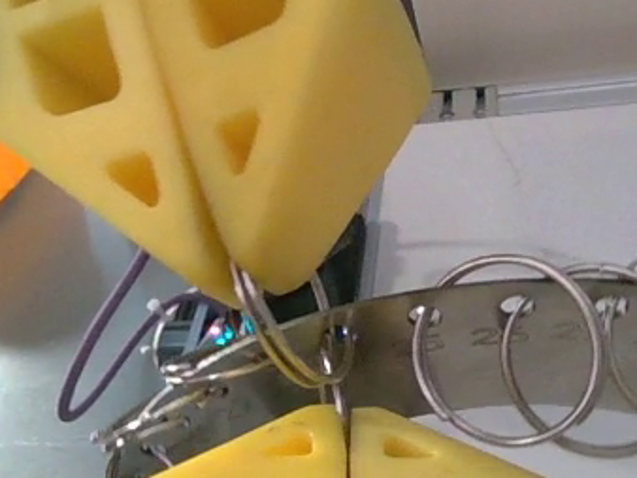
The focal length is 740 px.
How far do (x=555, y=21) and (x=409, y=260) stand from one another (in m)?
0.285

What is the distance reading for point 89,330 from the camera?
0.538 metres

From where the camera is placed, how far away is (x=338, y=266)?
0.493 metres

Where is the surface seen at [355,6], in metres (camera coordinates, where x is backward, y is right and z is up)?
(-0.073, 0.004, 0.023)

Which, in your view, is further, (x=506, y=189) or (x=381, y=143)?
(x=506, y=189)

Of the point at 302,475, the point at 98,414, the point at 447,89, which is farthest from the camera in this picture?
the point at 447,89

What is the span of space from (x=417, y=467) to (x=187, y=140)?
41mm

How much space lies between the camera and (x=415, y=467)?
7.7 cm

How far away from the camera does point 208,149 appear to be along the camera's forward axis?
3.00 inches

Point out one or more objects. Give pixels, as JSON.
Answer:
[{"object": "keyring", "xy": [573, 343]}]

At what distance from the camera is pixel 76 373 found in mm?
513

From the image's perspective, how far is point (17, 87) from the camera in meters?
0.080

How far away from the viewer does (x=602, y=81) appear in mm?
624

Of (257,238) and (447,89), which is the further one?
(447,89)

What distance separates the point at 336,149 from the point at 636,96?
0.577 meters

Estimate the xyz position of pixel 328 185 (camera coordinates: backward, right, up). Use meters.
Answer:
(-0.083, 0.001, 0.006)

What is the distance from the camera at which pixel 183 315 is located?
538mm

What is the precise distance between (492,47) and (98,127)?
64.4 cm
